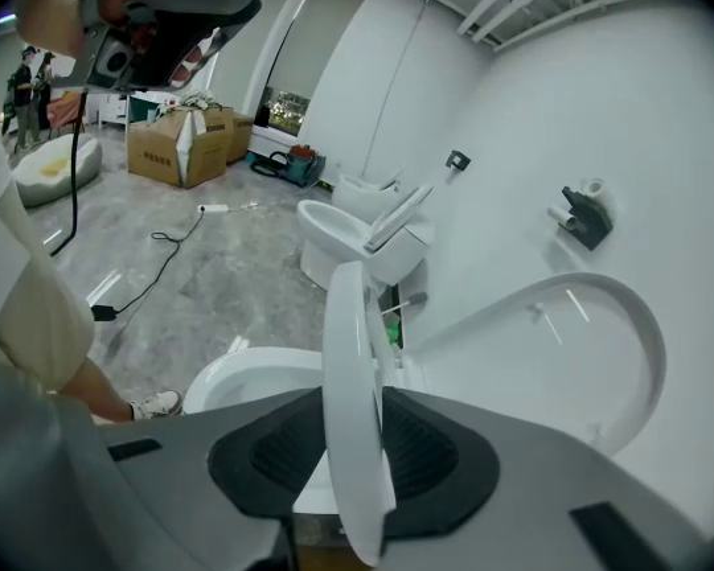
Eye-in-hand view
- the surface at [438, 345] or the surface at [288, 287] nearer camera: The surface at [438, 345].
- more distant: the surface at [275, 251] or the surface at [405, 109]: The surface at [405, 109].
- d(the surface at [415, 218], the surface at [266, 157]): 244.7 centimetres.
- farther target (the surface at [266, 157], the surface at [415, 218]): The surface at [266, 157].
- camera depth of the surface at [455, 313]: 83.3 centimetres.
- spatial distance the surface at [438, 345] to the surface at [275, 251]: 119.3 centimetres.
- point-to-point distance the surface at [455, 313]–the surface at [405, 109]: 238.1 centimetres.
